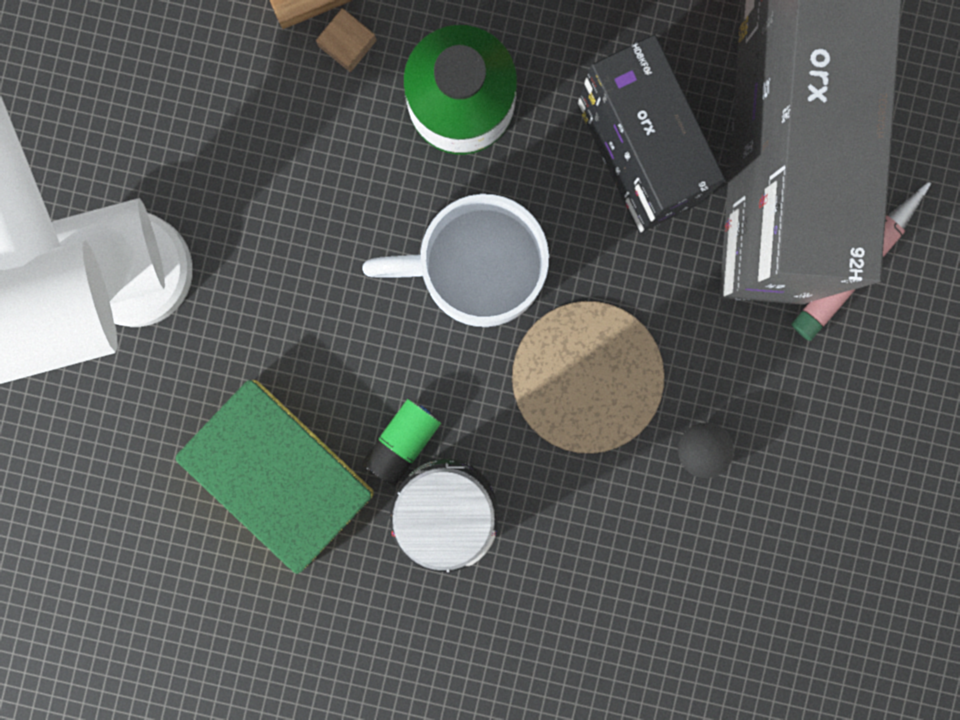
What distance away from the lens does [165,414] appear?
58.80 inches

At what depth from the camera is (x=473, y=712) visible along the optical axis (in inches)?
58.68

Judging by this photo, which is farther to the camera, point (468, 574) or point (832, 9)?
point (468, 574)

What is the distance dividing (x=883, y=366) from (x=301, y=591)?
0.40 metres

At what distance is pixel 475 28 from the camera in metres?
1.40

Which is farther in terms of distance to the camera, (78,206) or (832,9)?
(78,206)

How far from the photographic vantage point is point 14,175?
1107 millimetres

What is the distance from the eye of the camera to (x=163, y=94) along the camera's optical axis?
4.911ft

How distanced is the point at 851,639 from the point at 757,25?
396 mm

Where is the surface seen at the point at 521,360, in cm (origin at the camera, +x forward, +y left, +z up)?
(149.0, -2.6, 0.0)

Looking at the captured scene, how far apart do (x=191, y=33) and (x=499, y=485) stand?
13.75 inches

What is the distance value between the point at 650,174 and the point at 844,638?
0.36 m

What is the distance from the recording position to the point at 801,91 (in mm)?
1204

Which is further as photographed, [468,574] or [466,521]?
[468,574]

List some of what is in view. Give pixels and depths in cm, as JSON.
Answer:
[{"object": "coaster", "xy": [588, 377], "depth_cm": 149.0}, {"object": "ball", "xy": [706, 450], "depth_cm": 145.8}]

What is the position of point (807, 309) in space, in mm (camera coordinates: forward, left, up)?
(1482, -207, 32)

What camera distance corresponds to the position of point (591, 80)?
4.427 ft

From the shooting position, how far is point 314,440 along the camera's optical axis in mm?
1461
